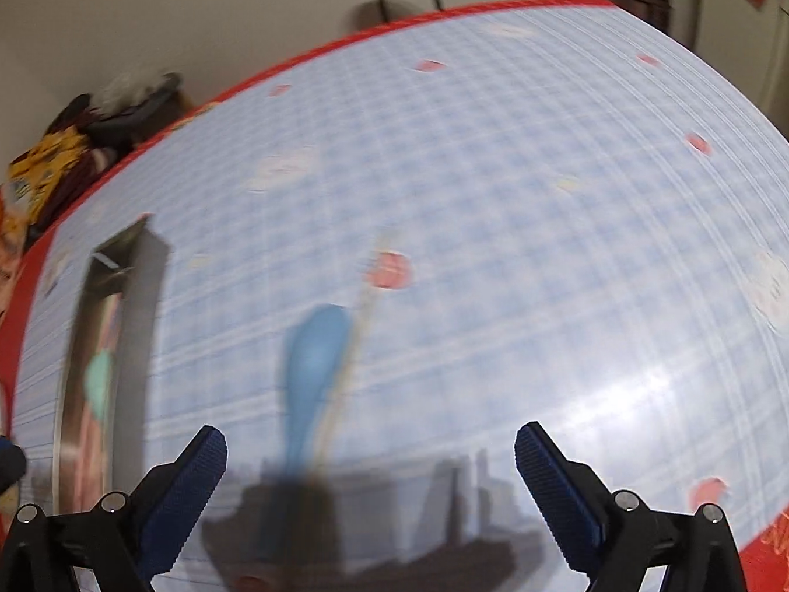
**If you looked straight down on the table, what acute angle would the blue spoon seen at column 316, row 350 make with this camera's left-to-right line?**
79 degrees

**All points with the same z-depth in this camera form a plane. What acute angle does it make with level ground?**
30 degrees

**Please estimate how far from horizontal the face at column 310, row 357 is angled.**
5 degrees

